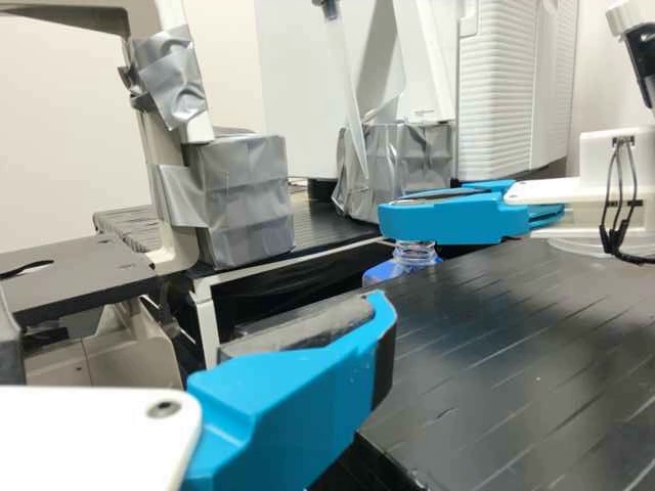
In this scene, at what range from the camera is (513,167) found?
57.4cm

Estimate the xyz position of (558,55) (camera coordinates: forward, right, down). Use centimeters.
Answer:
(64.9, 33.1, -27.4)

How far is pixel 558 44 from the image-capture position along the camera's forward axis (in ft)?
2.11

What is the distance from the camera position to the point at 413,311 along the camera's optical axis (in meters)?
0.29

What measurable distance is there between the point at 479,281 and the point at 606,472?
0.19 meters

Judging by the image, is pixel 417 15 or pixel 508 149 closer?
pixel 417 15

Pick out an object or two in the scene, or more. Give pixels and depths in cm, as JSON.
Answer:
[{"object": "bottle", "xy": [412, 256], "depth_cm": 39.9}]

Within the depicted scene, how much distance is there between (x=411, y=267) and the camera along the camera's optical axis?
1.305 feet

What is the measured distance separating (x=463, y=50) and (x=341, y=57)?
170mm

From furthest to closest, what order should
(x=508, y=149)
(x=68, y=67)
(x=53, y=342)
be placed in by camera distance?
(x=68, y=67)
(x=508, y=149)
(x=53, y=342)

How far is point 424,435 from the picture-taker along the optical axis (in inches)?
6.98

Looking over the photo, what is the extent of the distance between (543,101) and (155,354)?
585 mm

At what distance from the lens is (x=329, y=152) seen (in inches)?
25.90

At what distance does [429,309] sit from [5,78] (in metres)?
0.97

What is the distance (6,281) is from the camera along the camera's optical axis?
333 millimetres

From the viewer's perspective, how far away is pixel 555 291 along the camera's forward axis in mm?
309

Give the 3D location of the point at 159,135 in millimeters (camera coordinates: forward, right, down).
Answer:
(364, -136, -90)

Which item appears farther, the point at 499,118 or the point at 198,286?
the point at 499,118
